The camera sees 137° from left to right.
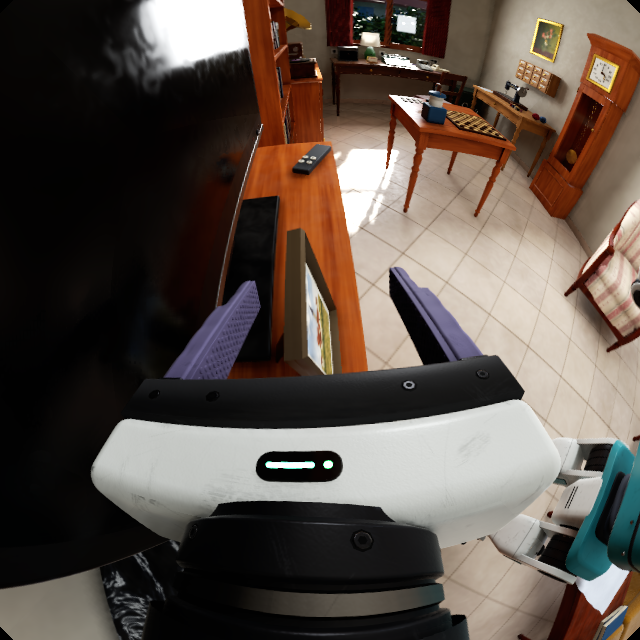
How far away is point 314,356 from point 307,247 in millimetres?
125

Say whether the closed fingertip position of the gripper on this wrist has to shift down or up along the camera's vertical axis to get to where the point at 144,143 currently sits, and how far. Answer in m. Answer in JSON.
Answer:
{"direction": "up", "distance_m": 0.114}

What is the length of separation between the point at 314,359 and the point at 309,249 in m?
0.128

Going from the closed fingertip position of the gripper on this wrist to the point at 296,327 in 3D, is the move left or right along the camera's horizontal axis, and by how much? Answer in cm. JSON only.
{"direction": "left", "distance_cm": 2.2}

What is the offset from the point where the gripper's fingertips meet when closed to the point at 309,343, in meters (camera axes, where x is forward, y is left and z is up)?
(0.068, 0.013, -0.050)

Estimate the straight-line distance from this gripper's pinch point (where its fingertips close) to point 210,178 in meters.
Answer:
0.227

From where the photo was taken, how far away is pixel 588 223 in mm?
1525

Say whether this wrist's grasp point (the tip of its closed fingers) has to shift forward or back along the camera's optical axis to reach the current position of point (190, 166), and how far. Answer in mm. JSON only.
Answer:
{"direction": "forward", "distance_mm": 26}

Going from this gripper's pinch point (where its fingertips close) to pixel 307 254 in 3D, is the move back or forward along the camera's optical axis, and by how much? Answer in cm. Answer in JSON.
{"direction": "forward", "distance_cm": 10.4}

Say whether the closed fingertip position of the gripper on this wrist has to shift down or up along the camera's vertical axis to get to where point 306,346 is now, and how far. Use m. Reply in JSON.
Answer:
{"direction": "down", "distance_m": 0.047}

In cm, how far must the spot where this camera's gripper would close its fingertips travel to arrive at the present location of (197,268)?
15.1

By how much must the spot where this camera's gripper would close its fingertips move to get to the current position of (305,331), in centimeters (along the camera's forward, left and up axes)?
(2.0, 1.4, -3.5)

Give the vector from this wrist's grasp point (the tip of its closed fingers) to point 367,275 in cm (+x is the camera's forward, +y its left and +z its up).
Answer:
(131.5, -27.4, 23.3)

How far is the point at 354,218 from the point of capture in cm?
175.3

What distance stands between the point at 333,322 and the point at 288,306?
19.5 cm

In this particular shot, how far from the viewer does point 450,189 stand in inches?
76.39

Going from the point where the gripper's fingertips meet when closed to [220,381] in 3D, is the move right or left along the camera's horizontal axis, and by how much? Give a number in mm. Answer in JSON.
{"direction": "left", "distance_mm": 35}

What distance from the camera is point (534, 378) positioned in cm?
117.7

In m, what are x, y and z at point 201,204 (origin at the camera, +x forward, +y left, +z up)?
(0.270, 0.138, 0.134)

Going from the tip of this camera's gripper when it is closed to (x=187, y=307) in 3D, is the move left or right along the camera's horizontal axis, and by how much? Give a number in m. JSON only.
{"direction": "left", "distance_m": 0.133}
